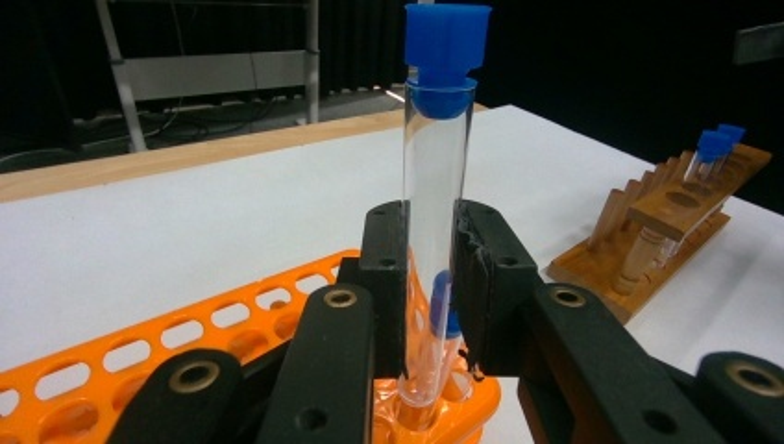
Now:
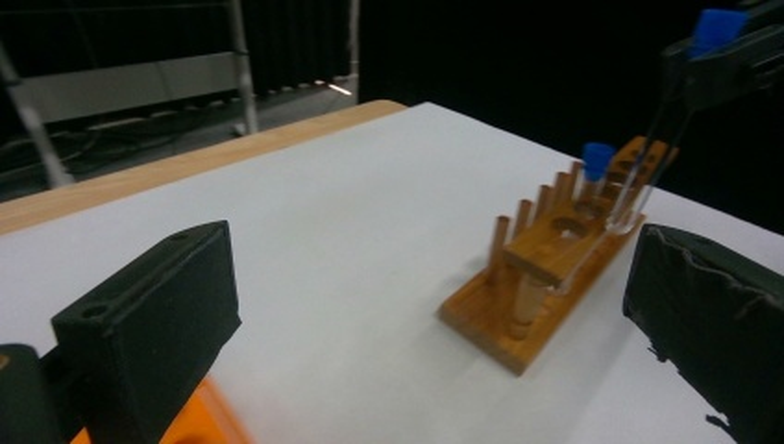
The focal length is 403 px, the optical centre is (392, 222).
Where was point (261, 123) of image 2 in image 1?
[321, 119]
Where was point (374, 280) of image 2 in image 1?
hidden
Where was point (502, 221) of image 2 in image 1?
[615, 192]
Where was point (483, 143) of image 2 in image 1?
[566, 144]
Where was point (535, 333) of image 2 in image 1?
[637, 292]
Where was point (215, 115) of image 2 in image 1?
[278, 109]
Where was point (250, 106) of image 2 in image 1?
[314, 102]
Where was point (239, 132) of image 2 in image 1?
[301, 125]
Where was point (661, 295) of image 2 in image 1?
on the gripper
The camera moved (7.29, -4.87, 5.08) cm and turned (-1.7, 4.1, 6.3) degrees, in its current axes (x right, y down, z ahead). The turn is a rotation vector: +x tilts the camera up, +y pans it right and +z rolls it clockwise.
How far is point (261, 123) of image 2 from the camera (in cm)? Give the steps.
In image 1: (321, 119)
Lens distortion: small
Corrected for the turn = (321, 119) rotated by (1.7, -4.1, -6.3) degrees = (278, 115)
Shift in x = 278 - 261 = 17 px
Pixels from centre = 278 - 392 = -114 px
Depth = (focal length * move right - pixels from centre * move ahead) / shift = (403 * 7.29 - (-114) * 5.08) / 17 = (2937.87 - (-579.12)) / 17 = 3516.99 / 17 = 206.9 cm
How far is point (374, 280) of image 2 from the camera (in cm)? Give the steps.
In image 1: hidden, so can't triangulate
Depth ~ 31.5 cm
